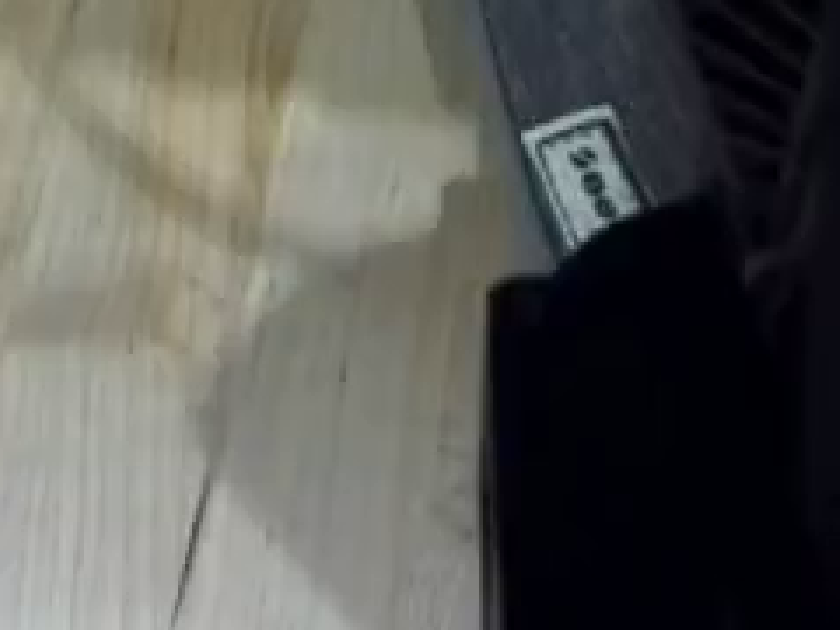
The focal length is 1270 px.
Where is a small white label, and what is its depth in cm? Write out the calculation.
Pixel: (579, 173)
Opposite edges: (540, 193), (625, 161)
Size in pixels = √((625 − 540)² + (193 − 161)²) = 91 px
True size ≈ 1.6 cm
Distance = focal length × true size ÷ size in pixels = 1270 × 1.6 ÷ 91 = 22.3 cm
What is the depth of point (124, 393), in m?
0.260
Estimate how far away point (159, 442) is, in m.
0.259
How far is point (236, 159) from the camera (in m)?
0.264
